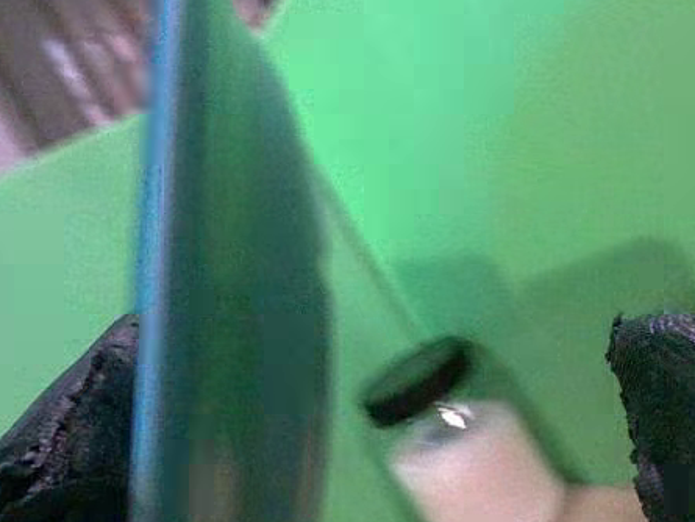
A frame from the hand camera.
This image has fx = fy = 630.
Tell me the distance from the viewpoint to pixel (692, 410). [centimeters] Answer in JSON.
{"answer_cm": 7.5}
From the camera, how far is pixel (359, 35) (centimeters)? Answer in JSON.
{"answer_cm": 46.8}
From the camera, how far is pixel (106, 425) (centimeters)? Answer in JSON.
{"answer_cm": 7.0}
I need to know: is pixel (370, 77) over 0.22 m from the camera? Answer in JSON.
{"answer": true}
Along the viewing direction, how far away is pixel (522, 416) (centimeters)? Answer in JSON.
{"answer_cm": 52.4}
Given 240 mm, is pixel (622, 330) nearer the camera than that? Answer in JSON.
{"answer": true}
